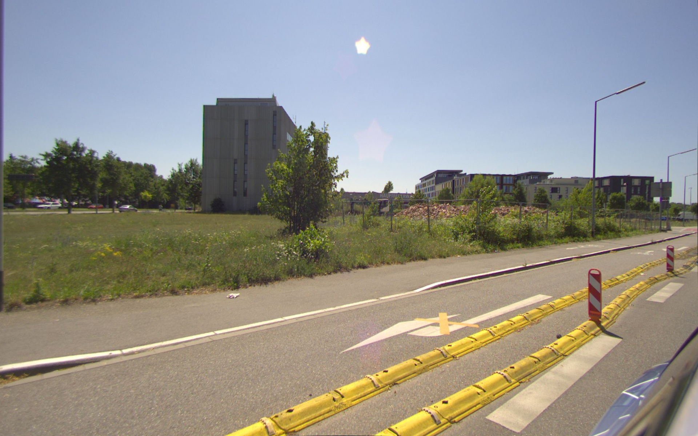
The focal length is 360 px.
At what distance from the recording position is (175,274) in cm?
718

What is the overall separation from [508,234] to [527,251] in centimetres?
192

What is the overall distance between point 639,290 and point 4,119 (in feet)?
35.6

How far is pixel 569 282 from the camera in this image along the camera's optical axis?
26.7 ft

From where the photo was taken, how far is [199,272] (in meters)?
7.33

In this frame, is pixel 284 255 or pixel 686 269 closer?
pixel 284 255

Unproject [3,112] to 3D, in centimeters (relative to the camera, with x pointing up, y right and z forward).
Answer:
(131, -457, 485)

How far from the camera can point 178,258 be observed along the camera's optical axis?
864cm

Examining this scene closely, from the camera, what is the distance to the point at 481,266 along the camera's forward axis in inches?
388

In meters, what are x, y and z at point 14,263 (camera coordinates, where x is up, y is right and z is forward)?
(-1.06, -7.35, 8.04)

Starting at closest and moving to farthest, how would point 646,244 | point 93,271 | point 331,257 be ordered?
1. point 93,271
2. point 331,257
3. point 646,244

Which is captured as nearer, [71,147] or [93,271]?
[93,271]

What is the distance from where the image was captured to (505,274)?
9017 millimetres

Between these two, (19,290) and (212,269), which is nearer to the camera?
(19,290)

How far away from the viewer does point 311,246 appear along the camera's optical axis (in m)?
8.90

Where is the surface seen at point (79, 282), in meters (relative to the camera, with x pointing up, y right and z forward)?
(-1.06, -4.26, 5.81)

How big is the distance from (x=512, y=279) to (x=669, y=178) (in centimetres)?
3984

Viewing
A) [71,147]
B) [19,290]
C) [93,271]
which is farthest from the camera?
[71,147]

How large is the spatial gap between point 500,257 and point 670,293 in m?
4.93

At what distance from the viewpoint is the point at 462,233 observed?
15.0 metres

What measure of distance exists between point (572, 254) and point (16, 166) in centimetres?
9506

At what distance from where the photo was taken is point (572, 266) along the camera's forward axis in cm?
1088

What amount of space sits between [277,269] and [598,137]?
22938mm
